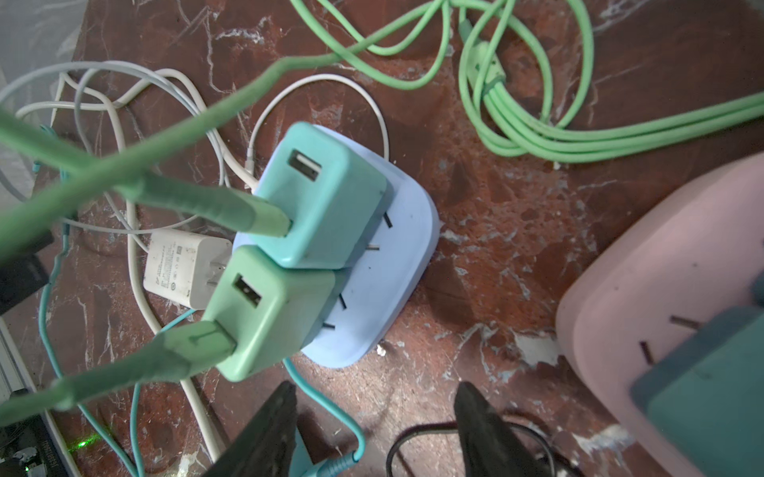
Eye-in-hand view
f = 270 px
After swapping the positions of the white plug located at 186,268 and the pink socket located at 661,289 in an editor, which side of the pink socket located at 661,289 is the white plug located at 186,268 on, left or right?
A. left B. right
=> B. right
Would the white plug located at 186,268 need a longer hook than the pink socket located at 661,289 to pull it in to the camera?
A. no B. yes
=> B. yes
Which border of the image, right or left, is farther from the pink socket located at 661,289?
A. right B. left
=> B. left
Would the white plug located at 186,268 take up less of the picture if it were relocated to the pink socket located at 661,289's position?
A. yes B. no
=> B. no
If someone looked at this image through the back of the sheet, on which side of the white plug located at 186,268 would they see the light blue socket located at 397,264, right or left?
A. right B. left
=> B. left
